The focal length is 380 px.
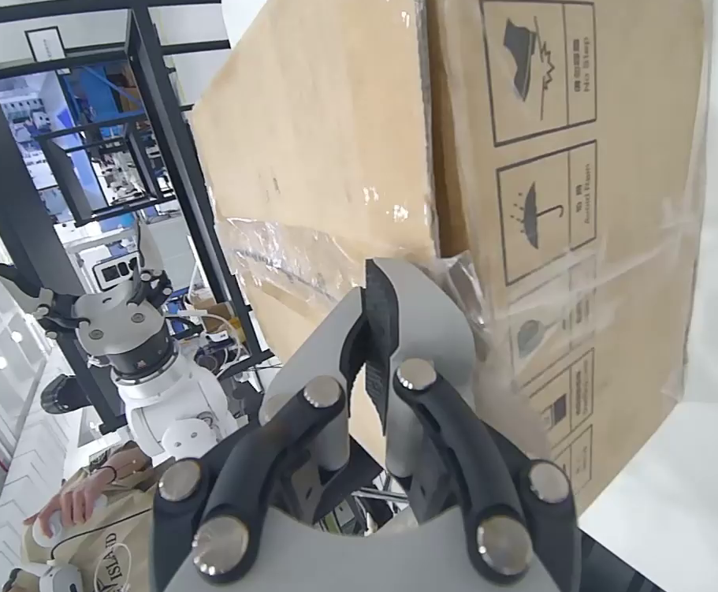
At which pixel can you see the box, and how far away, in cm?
(361, 112), 12.3 cm

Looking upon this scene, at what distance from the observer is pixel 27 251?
67.0cm

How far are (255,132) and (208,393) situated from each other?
33.5 centimetres

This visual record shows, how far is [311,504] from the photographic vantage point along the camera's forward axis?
0.09 metres

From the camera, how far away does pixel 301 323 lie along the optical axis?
28.4 centimetres

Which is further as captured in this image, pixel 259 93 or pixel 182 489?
pixel 259 93

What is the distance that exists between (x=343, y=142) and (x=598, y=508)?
14.96 inches

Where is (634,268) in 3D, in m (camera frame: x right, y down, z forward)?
(0.123, -0.011, 0.161)

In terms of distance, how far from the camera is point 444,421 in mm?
72

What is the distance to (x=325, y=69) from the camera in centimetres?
13.0

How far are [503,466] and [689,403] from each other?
0.808 feet

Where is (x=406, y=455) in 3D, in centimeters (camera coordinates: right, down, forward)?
(1.0, 3.5, 8.4)

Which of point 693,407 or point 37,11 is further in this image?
point 37,11

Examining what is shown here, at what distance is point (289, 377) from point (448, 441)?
3.8cm

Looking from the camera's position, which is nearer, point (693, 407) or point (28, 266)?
point (693, 407)

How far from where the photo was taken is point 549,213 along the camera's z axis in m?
0.12

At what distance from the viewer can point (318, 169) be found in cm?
16.6

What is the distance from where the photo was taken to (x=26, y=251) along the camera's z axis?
664 millimetres
